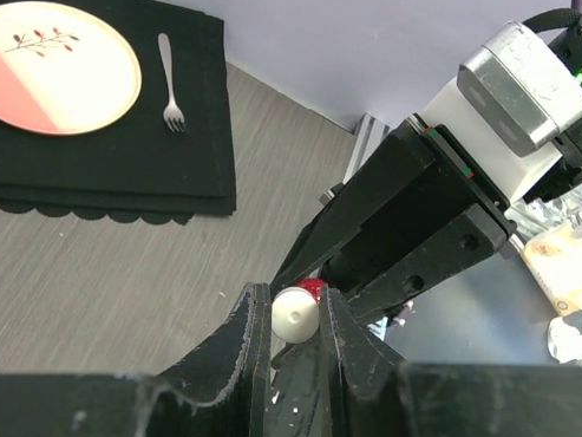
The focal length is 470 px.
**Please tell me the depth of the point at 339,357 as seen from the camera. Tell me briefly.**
Looking through the camera, the point at 339,357 is about 8.4 cm away.

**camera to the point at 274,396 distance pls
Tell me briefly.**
Looking through the camera, the point at 274,396 is about 53.5 cm away.

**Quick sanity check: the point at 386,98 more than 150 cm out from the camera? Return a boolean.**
false

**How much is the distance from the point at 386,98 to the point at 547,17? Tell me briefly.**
The distance from the point at 386,98 to the point at 547,17 is 55.9 cm.

